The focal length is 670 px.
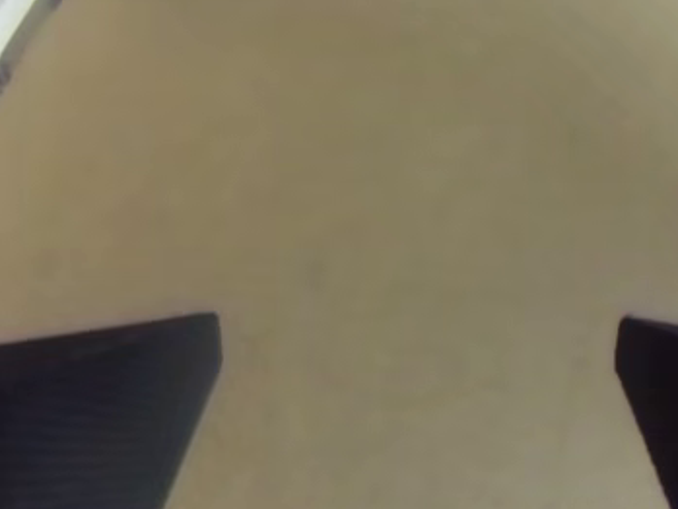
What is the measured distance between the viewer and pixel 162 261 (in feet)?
0.898

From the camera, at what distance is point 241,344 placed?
264 millimetres

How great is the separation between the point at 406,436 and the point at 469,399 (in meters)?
0.030

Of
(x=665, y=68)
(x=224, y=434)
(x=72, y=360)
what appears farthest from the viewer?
(x=665, y=68)

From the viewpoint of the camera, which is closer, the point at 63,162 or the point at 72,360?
the point at 72,360

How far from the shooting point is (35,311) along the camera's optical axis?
0.256 meters

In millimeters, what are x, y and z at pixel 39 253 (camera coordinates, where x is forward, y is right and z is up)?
(266, -127, -3)

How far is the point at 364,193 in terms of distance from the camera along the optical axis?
0.299 m

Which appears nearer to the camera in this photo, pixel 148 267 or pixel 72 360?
pixel 72 360

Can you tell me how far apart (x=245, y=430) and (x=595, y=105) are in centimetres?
24.6

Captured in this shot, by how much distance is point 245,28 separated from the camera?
329 millimetres

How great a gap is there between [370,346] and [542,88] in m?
0.173

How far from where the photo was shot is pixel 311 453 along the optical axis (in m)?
0.250

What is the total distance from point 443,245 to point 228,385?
11.1 centimetres

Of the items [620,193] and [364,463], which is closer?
[364,463]

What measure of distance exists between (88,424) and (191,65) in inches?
10.61

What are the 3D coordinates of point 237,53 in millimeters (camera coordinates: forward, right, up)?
(322, -52, 99)

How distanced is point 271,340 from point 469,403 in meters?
0.083

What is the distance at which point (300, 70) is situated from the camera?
32.2cm

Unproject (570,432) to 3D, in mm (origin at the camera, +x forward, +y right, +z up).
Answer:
(265, 95, -77)

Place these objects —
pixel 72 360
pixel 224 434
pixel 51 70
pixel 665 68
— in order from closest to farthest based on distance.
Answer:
pixel 72 360
pixel 224 434
pixel 51 70
pixel 665 68

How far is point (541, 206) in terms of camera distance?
308 mm

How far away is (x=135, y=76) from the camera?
30.7cm
